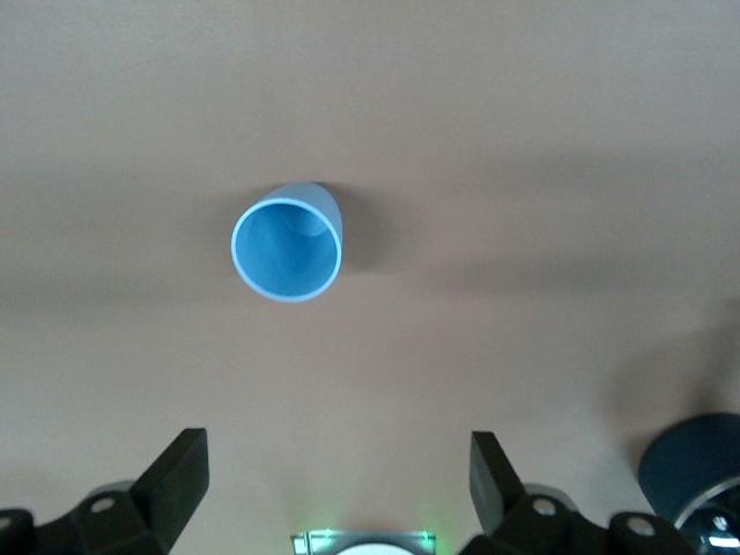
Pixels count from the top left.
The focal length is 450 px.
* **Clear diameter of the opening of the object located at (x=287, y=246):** 2.9 inches
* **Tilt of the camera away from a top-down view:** 25 degrees
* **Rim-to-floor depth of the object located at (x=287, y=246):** 3.9 inches
